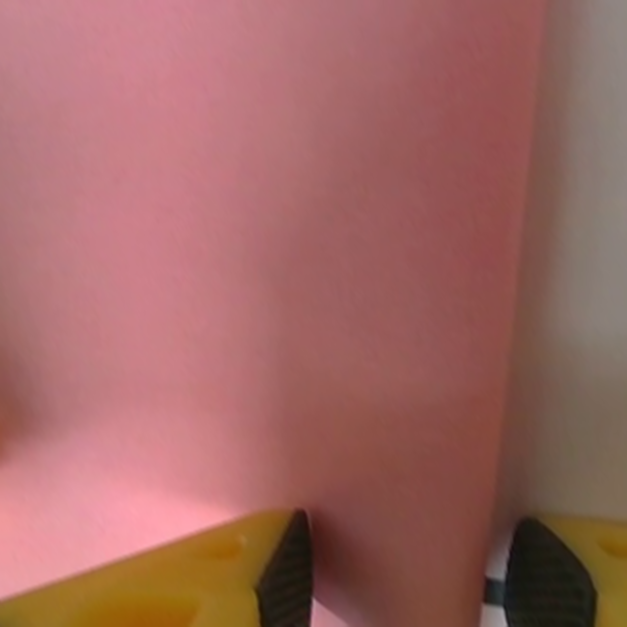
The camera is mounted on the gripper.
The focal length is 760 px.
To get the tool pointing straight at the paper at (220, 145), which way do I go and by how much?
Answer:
left 2.4 cm, up 4.6 cm
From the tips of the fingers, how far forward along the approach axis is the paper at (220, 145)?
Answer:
about 1.6 cm
